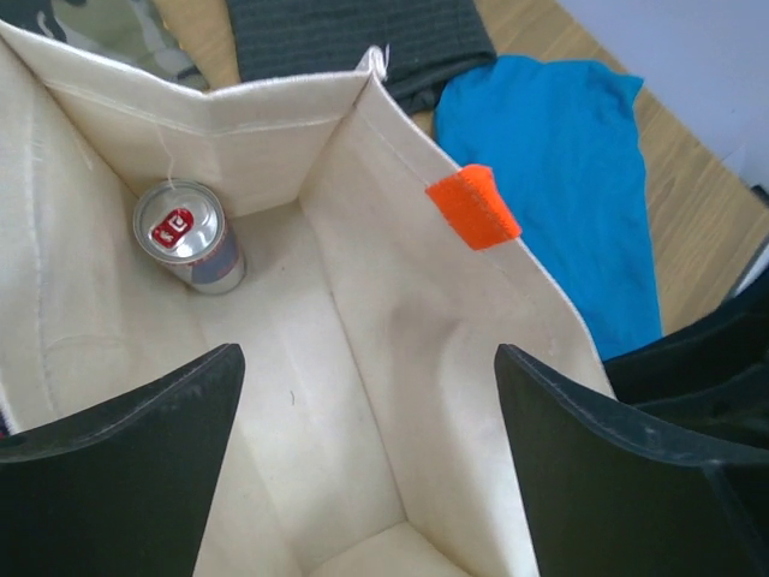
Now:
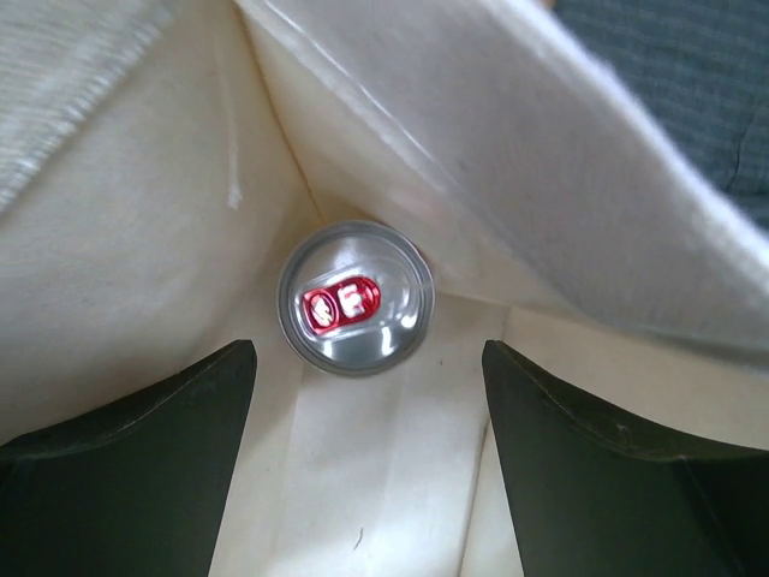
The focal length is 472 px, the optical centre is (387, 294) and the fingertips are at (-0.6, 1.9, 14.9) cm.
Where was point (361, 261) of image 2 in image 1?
[173, 202]
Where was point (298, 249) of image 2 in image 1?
[136, 214]
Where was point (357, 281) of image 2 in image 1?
[176, 212]
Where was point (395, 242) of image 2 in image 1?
[185, 185]
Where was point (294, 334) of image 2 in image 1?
[158, 254]
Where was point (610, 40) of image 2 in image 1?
[275, 24]
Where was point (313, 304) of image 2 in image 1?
[159, 234]
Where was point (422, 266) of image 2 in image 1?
[207, 192]
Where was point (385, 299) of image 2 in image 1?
[194, 215]
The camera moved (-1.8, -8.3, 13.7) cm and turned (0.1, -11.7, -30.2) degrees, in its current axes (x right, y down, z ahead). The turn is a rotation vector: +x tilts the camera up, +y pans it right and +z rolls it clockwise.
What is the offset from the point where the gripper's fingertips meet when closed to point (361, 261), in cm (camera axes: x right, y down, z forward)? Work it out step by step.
Same point in image 1: (173, 202)
Lens distortion: small
Without the rotation = (173, 202) rotated by (-0.1, 11.7, 30.2) degrees = (346, 142)
Shift in y = 142 - 261 = -119 px
Pixels from centre = 142 - 294 = -152 px
Depth = (focal length × move down - pixels from centre × move ahead) / shift = (472 × (-8.3) - (-152) × 13.7) / (-119) = (-3917.6 - (-2082.4)) / (-119) = -1835.2 / (-119) = 15.4 cm
Right of the camera = (x - centre x) × depth / focal length = (361 - 387) × 15.4 / 472 = -0.8 cm
Down from the camera = (y - centre y) × depth / focal length = (261 - 294) × 15.4 / 472 = -1.1 cm
From the fingertips = (right, down, depth) - fingertips = (-0.8, -1.1, 15.4) - (-0.6, 1.9, 14.9) = (-0.2, -3.0, 0.5) cm
Would the fingertips close on that exact spot? no
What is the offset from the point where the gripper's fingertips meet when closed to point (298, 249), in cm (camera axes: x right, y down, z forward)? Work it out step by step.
Same point in image 1: (136, 214)
Lens distortion: small
Without the rotation = (136, 214) rotated by (-0.1, 11.7, 30.2) degrees = (312, 137)
Shift in y = 137 - 249 = -112 px
Pixels from centre = 137 - 294 = -157 px
Depth = (focal length × move down - pixels from centre × move ahead) / shift = (472 × (-8.3) - (-157) × 13.7) / (-112) = (-3917.6 - (-2150.9)) / (-112) = -1766.7 / (-112) = 15.8 cm
Right of the camera = (x - centre x) × depth / focal length = (298 - 387) × 15.8 / 472 = -3.0 cm
Down from the camera = (y - centre y) × depth / focal length = (249 - 294) × 15.8 / 472 = -1.5 cm
From the fingertips = (right, down, depth) - fingertips = (-3.0, -1.5, 15.8) - (-0.6, 1.9, 14.9) = (-2.4, -3.4, 0.9) cm
Would the fingertips close on that exact spot? no
